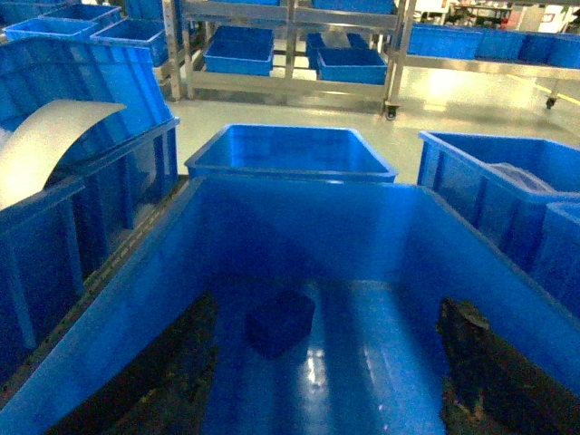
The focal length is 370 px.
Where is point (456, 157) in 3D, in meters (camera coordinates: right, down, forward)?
(0.305, -0.134, 0.700)

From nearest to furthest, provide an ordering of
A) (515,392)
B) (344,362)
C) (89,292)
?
(515,392)
(344,362)
(89,292)

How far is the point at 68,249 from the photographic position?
0.45 m

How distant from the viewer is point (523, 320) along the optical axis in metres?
0.28

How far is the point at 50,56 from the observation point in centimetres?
47.5

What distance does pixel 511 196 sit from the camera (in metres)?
0.54

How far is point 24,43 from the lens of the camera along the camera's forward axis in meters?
0.45

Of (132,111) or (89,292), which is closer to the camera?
(89,292)

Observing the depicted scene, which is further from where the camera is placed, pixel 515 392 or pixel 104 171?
pixel 104 171

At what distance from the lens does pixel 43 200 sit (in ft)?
1.25

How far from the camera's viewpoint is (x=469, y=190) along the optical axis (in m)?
0.67

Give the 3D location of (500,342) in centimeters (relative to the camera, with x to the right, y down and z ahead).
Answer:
(4.5, 2.6, 8.1)

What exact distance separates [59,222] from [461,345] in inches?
18.13

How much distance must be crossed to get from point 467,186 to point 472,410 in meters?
0.67

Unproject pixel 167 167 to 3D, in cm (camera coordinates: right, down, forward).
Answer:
(-29.5, -13.6, 83.1)

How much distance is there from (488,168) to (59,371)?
0.62 m

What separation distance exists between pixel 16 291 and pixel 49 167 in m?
0.14

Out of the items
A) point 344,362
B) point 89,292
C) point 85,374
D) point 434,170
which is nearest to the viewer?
point 85,374

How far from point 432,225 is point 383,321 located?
5.35 inches

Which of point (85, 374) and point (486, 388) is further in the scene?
point (85, 374)

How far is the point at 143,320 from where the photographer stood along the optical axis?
271 mm

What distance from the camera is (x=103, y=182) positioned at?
1.764ft

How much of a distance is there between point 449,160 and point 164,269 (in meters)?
0.64
